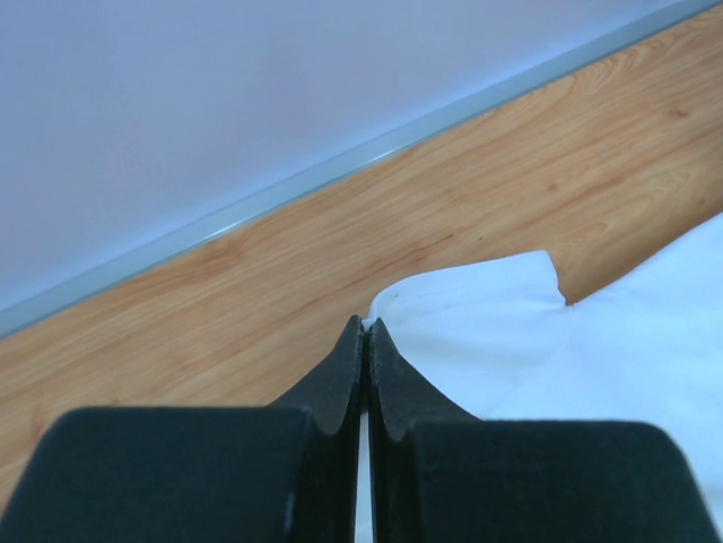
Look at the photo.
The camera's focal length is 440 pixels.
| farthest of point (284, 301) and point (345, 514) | point (284, 301) |
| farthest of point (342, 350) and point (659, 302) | point (659, 302) |
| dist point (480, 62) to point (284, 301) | 28.1 cm |
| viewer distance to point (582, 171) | 38.8 cm |
